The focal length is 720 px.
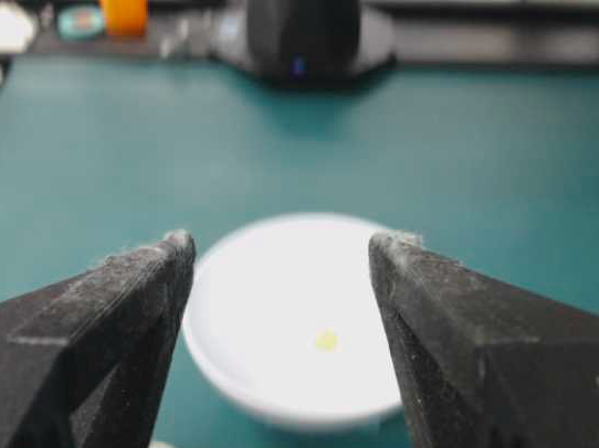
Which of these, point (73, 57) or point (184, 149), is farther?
point (73, 57)

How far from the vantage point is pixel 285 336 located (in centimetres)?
45.5

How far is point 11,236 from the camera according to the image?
542 millimetres

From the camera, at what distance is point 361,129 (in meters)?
0.685

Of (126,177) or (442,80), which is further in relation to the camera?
(442,80)

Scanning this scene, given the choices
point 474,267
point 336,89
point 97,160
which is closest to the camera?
point 474,267

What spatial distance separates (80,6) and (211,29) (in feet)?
0.643

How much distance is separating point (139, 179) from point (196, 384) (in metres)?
0.228

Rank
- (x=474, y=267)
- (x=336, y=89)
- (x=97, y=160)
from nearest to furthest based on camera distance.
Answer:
1. (x=474, y=267)
2. (x=97, y=160)
3. (x=336, y=89)

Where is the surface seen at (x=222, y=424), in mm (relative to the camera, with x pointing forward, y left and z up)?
(417, 45, -117)

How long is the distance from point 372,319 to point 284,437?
0.316 ft

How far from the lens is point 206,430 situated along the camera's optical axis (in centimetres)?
41.4

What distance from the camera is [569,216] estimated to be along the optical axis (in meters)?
0.589

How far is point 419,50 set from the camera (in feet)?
2.717

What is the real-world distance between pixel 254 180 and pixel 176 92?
0.177 metres

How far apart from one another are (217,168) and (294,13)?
0.638 feet

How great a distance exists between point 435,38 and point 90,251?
51.7cm

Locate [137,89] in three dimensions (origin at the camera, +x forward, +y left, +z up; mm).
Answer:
(732, 165, 137)

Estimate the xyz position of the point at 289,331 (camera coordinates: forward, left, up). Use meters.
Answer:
(0.458, 0.007, -0.069)

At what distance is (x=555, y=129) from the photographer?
2.293 feet

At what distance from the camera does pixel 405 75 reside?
779mm

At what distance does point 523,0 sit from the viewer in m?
0.949

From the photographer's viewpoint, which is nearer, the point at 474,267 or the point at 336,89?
the point at 474,267
